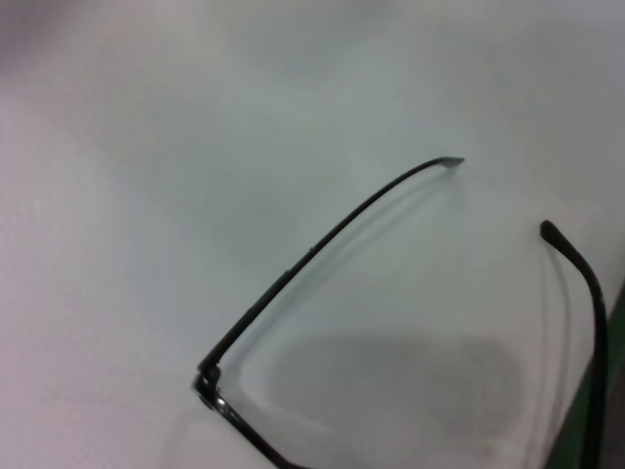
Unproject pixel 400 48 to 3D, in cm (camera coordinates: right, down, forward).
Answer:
(3.5, -8.0, 25.1)

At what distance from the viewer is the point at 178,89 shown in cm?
22.8

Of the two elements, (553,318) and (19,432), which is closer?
(19,432)

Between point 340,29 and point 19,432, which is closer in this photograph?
point 19,432

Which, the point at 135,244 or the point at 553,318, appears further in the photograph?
the point at 553,318

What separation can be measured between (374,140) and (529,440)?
0.459ft

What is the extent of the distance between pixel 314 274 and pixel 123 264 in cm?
6.9

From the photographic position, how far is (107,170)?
0.695 ft

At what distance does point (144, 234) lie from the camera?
21.1 centimetres

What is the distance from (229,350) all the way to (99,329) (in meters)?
0.044

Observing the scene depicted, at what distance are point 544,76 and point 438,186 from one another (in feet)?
0.231

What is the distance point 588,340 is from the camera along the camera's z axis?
0.861ft

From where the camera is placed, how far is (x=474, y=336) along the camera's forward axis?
0.243 metres

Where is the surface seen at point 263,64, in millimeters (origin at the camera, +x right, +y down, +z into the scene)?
(-22, -69, 238)

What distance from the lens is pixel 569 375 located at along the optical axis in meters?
0.257

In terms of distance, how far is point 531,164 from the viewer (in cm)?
26.2

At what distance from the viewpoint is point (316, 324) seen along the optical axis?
221mm

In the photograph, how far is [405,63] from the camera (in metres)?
0.251

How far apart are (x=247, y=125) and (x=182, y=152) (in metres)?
0.029

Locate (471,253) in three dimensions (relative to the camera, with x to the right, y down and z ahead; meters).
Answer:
(0.064, 0.007, 0.248)

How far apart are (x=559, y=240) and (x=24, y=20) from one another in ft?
0.755
